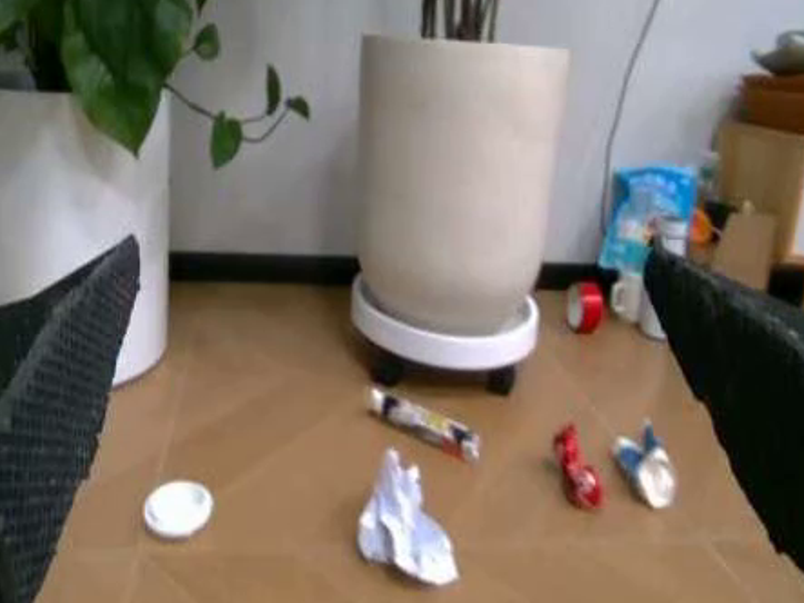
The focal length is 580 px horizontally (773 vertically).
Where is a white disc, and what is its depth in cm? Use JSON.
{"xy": [178, 511], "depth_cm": 82.3}
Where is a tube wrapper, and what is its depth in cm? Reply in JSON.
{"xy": [423, 424], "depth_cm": 101.5}
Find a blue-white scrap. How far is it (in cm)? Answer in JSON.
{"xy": [647, 465], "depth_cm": 91.1}
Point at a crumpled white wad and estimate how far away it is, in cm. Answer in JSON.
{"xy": [403, 522], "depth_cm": 78.6}
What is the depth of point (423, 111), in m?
1.036
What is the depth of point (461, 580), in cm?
76.7
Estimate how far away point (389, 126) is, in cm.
109.0
